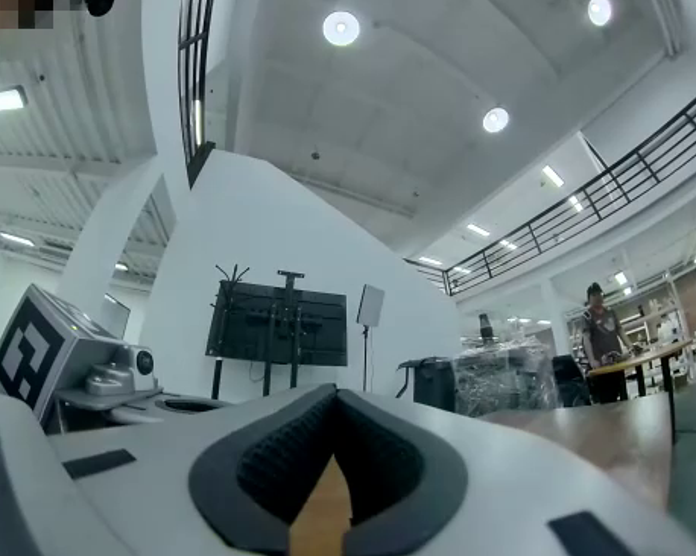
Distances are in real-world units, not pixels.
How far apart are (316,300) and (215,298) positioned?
0.96 m

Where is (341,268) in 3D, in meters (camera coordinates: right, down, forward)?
(-0.080, -0.115, 2.667)

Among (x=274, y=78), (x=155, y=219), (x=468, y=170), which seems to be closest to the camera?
(x=155, y=219)

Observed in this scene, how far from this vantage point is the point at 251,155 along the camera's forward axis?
4.91 meters

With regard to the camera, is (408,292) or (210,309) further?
(408,292)

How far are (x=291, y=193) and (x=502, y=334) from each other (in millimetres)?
2721

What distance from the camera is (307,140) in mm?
4607

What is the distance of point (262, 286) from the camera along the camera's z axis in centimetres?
198.3

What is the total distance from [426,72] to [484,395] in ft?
15.87

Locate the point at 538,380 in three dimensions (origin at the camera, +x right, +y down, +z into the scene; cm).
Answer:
(112.2, 60.3, 106.9)

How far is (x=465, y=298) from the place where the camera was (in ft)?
15.04

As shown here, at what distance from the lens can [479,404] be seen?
1.17m

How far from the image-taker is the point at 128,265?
319.6 centimetres

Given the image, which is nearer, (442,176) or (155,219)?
(155,219)

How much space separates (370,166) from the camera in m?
5.13

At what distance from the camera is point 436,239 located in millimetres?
6622

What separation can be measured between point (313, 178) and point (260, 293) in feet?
14.61

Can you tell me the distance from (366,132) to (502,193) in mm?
3545

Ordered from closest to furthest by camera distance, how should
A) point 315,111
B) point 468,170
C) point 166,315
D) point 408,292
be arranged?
point 166,315
point 408,292
point 315,111
point 468,170

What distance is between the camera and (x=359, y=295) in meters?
2.62

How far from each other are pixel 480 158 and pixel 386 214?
282.3 centimetres

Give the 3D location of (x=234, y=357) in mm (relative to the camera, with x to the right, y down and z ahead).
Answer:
(-882, 627, 1637)

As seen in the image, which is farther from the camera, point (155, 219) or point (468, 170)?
point (468, 170)
